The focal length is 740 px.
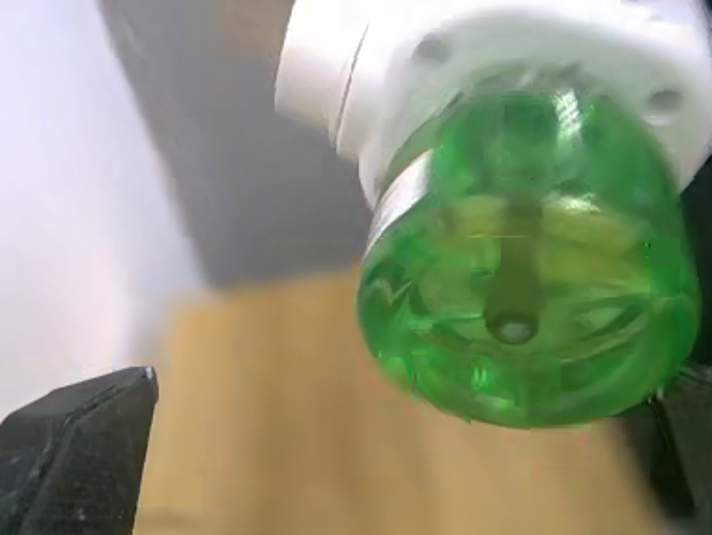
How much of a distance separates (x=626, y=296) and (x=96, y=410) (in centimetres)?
6.3

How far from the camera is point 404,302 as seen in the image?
9.5cm

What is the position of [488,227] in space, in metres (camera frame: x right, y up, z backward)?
(0.015, 0.005, -0.086)

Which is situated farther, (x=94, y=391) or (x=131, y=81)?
(x=131, y=81)

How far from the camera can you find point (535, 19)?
102mm

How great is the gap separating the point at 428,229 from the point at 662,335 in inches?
1.28

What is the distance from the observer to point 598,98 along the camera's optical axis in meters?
0.10

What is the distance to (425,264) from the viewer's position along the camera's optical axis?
91 millimetres

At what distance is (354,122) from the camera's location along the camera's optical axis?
111 mm

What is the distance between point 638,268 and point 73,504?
0.07 meters

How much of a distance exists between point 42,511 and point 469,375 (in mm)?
56

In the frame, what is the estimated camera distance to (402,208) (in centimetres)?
9.2

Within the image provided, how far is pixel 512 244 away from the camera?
0.09 metres

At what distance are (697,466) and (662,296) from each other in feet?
0.07

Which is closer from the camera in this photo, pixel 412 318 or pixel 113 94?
pixel 412 318

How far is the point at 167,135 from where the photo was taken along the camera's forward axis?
2.525ft

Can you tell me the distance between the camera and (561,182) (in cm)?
8.7

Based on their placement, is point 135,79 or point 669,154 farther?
point 135,79

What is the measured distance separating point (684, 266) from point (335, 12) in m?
0.06

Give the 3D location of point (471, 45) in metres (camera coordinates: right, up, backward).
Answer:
(0.016, 0.030, -0.105)

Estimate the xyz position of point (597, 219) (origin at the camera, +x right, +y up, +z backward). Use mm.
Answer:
(27, 5, -85)
